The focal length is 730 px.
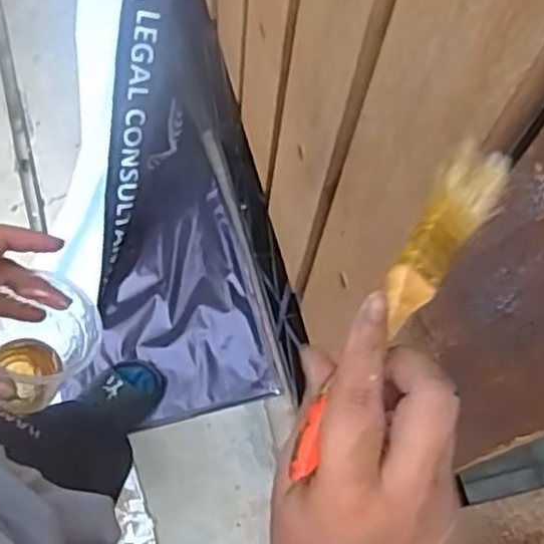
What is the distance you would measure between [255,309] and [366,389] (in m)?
1.179

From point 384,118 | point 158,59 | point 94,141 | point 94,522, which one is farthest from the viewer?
point 94,141

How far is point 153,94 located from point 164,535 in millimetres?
872

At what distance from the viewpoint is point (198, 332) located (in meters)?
1.487

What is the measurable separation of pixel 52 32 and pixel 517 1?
158.0 cm

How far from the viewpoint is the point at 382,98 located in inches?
23.26

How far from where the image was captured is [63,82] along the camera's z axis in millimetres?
1700

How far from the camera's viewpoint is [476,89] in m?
0.447

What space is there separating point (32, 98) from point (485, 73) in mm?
1478

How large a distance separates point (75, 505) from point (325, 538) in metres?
0.221

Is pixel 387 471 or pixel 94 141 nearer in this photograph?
pixel 387 471

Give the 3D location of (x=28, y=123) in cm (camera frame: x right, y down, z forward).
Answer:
(-57.2, -34.3, 171.1)

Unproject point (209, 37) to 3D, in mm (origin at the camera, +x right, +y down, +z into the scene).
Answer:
(-125, -442, 1453)

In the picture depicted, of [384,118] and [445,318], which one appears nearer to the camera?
[445,318]

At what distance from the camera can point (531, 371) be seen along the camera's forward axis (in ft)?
1.463

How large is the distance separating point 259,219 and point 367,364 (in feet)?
3.878

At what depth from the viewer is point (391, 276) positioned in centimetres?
34.4

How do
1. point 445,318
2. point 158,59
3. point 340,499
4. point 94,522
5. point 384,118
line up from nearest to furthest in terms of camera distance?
point 340,499
point 94,522
point 445,318
point 384,118
point 158,59

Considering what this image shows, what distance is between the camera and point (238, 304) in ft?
4.912

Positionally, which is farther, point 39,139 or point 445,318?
point 39,139

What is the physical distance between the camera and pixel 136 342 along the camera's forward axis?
1484 millimetres

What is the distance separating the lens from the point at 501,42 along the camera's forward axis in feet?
1.350

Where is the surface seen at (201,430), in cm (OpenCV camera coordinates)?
(-14.2, 31.7, 143.0)
